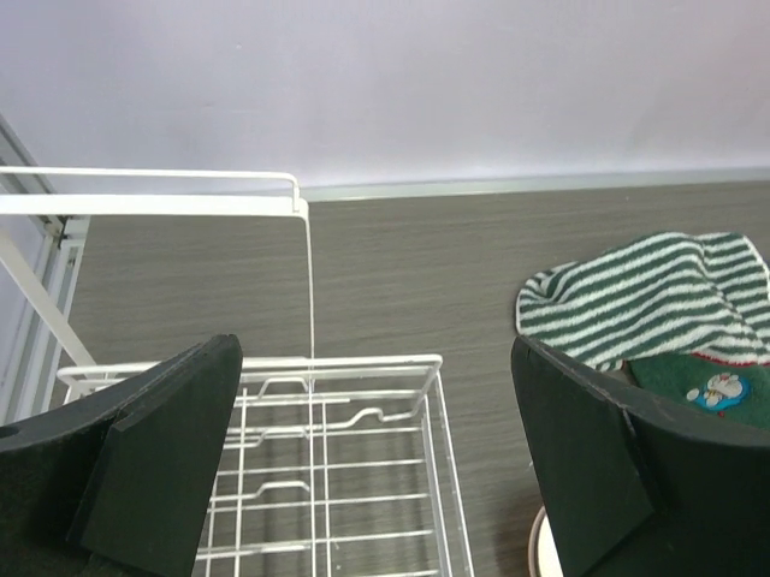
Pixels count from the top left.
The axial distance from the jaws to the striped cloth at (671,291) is 20.5 centimeters.
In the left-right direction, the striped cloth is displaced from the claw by 28.1 centimeters right.
